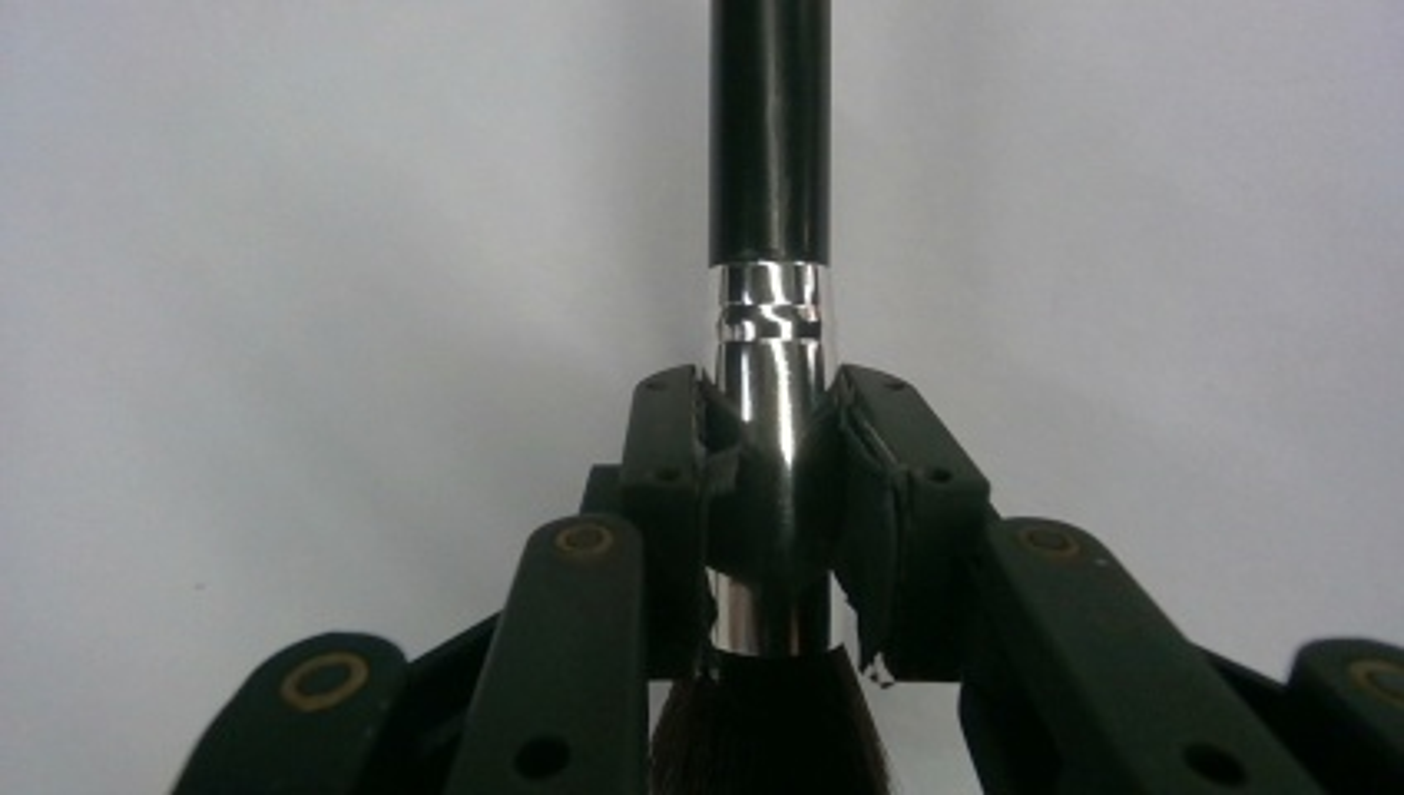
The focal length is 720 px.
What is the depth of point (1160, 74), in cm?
14.7
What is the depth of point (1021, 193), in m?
0.148
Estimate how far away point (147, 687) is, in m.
0.159
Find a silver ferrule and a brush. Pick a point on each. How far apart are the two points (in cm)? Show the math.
Silver ferrule: pixel (766, 372), depth ≈ 9.0 cm
Brush: pixel (763, 730), depth ≈ 8.2 cm
Gap in the image plane ≈ 4.1 cm
Depth gap = 9.0 − 8.2 = 0.8 cm
Distance = √(gap in the image plane² + depth gap²) = √(4.1² + 0.8²) = 4.2 cm
